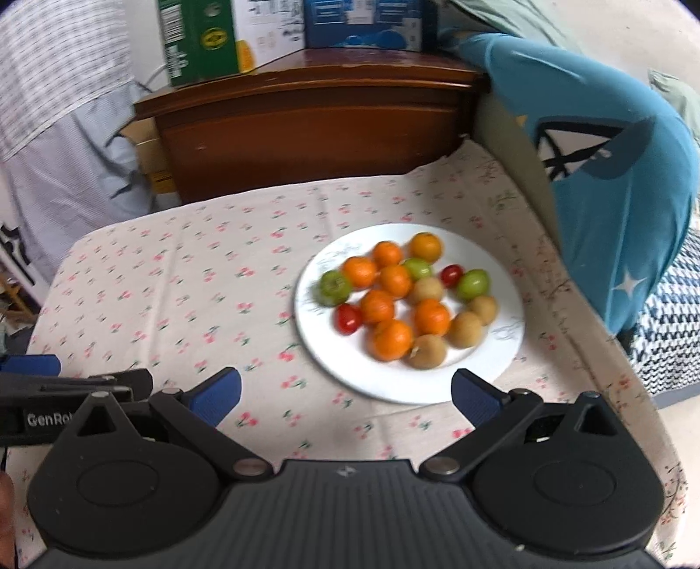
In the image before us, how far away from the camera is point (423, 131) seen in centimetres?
39.9

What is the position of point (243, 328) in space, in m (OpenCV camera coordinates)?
(-0.094, 0.031, 0.286)

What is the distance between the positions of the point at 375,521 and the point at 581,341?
251 mm

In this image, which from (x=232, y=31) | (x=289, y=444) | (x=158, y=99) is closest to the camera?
(x=289, y=444)

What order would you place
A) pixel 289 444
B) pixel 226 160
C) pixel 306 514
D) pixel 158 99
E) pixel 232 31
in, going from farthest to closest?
1. pixel 226 160
2. pixel 158 99
3. pixel 232 31
4. pixel 289 444
5. pixel 306 514

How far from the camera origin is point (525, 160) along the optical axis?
0.270 meters

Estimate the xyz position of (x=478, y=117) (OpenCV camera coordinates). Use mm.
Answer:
(181, -240, 371)

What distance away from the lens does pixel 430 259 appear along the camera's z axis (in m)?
0.311

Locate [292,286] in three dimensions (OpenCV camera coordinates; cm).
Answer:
(-5.2, -0.7, 31.7)

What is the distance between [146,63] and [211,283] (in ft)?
2.613

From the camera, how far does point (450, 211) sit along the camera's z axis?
14.75 inches

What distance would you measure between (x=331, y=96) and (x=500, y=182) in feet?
0.772

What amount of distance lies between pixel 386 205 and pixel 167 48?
0.375 m

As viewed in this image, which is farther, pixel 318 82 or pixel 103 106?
pixel 103 106

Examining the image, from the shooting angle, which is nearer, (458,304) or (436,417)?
(436,417)

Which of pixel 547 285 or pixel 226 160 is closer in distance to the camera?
pixel 547 285

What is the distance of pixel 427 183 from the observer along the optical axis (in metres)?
0.416

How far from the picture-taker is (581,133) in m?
0.176

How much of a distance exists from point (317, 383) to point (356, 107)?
0.342m

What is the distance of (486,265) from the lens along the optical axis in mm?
311

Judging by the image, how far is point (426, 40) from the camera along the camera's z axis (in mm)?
442

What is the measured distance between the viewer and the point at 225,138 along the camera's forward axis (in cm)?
40.6

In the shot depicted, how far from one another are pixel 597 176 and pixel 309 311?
25.5 cm
